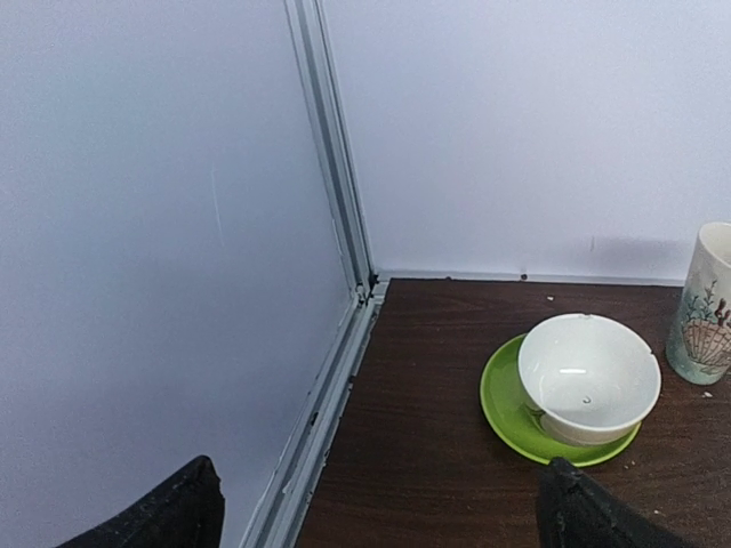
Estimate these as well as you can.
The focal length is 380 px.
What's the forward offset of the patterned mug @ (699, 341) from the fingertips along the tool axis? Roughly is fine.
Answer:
0.16 metres
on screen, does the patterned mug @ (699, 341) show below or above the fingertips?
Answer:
above
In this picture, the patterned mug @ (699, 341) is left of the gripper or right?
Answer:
right
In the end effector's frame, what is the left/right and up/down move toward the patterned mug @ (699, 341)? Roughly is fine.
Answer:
0.29 metres to the right and 0.07 metres down
